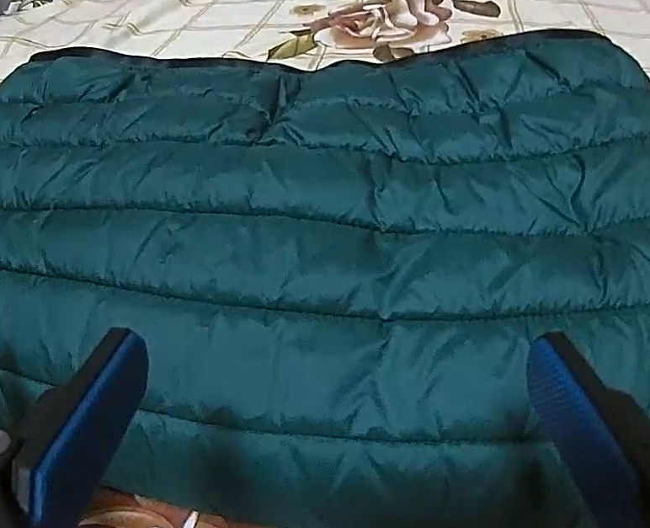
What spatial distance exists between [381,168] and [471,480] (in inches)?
5.31

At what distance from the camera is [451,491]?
0.158m

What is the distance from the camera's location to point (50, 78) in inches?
11.75

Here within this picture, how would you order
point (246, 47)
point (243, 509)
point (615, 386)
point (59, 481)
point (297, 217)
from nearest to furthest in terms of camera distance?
1. point (59, 481)
2. point (615, 386)
3. point (243, 509)
4. point (297, 217)
5. point (246, 47)

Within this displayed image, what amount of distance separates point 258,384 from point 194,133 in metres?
0.131

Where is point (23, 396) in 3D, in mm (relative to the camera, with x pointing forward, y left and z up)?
(187, 126, -60)

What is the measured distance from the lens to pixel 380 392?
0.167 meters

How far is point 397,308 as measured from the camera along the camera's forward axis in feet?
0.599

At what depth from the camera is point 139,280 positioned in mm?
190

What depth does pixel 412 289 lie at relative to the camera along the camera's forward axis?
0.609ft

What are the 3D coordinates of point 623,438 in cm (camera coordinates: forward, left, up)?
(7.5, -5.1, -3.2)

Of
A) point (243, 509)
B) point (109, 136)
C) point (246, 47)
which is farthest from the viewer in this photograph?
point (246, 47)

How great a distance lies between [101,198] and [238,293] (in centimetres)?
8.9

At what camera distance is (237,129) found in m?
0.240

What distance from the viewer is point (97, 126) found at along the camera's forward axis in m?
0.254

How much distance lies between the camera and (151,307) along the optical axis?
18.3 centimetres

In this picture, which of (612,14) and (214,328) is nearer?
(214,328)

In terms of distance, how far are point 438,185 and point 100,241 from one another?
0.480ft

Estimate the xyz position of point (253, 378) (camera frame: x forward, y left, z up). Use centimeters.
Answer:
(17.0, 2.4, -3.9)

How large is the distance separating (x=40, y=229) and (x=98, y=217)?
34 millimetres

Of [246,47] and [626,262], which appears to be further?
[246,47]

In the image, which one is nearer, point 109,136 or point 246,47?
point 109,136

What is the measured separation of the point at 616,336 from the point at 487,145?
11.3 centimetres
